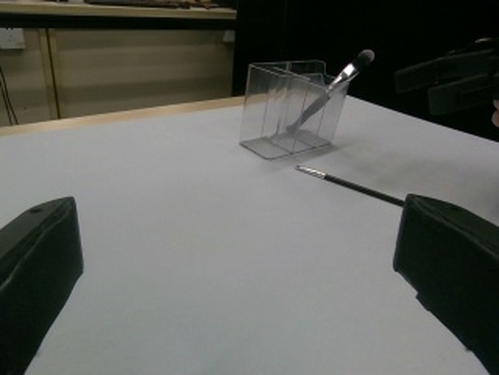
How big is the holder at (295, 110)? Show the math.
Actual size ~ 12.2 cm
Edges: (289, 153), (300, 61)
Apparent size = sqrt((300 - 289)**2 + (153 - 61)**2) = 93 px
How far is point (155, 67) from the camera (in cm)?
165.8
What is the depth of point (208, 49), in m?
1.781
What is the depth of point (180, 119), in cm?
49.5
